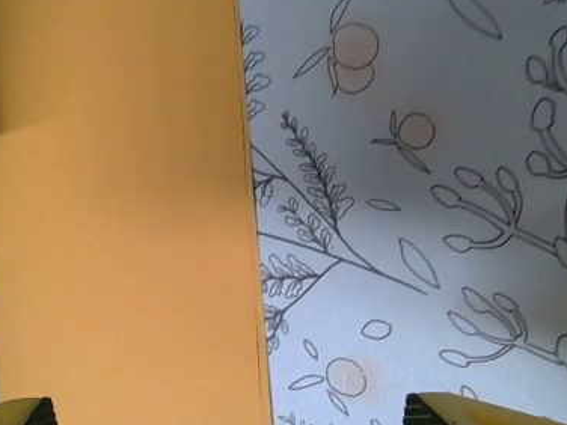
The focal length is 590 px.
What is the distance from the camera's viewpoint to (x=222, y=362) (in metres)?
0.145

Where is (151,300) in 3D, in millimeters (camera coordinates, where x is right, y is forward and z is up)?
(-34, 150, -23)

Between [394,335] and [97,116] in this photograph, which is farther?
[97,116]

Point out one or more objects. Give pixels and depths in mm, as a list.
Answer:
- paper (107, 169): 147 mm

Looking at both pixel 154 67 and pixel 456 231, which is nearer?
pixel 456 231

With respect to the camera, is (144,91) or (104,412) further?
(104,412)

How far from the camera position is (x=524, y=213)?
109 mm

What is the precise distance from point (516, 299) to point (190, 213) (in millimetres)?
72

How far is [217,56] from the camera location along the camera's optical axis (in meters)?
0.129

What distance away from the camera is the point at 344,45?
4.60 inches

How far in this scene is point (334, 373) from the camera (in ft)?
0.431

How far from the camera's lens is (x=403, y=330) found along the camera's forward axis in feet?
0.403

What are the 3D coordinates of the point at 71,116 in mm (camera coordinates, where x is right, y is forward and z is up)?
(-55, 148, 25)

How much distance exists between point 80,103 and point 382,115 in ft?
0.254

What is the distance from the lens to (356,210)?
12.2 cm

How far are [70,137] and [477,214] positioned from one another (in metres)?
0.101

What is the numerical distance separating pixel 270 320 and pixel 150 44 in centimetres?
7.0

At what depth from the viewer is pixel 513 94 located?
106mm
